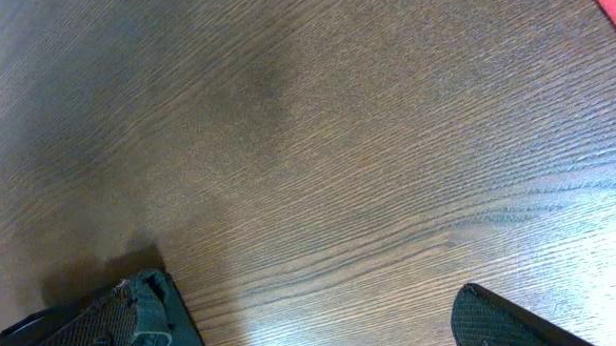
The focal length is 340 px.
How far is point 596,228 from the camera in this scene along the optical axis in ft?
0.64

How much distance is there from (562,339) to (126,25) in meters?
0.32

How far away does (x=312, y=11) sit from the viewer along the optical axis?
0.22m

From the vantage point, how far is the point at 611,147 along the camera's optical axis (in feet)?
0.62

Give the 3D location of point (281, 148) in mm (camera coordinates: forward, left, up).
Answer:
(246, 19, 17)

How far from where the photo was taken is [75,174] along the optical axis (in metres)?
0.32

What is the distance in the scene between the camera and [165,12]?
25.7 cm

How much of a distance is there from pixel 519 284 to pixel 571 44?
0.14m

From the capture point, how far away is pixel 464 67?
0.20 metres

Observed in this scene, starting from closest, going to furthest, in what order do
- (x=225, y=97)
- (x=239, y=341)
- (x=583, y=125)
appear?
(x=583, y=125)
(x=225, y=97)
(x=239, y=341)

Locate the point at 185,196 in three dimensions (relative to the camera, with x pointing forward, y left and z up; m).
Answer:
(0.280, 0.102, -0.019)

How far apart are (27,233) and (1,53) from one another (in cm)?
18.8

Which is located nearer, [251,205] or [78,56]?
[251,205]

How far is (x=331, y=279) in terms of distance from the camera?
0.25 meters

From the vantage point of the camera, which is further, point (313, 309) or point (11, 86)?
point (11, 86)

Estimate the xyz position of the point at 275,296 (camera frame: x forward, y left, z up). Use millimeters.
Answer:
(269, 26, -98)

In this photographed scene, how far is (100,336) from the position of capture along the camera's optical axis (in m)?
0.08

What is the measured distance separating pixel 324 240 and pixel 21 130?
1.071ft

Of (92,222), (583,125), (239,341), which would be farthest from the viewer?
(92,222)

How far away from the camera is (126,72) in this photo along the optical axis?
0.28 m

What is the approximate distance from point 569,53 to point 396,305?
0.18m

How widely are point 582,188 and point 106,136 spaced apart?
35.0 cm

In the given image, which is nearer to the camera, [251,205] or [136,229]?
[251,205]
